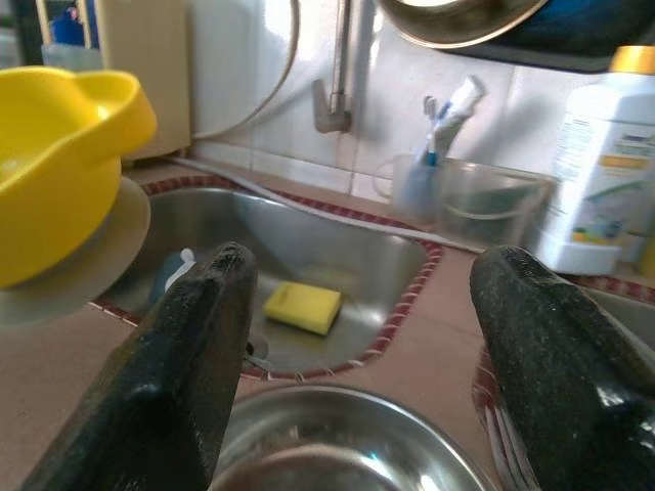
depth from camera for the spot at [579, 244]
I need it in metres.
roughly 0.425 meters
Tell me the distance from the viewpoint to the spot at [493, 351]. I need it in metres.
roughly 0.088 meters
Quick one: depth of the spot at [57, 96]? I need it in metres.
roughly 0.200 meters
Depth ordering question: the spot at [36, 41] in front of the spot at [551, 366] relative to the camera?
no
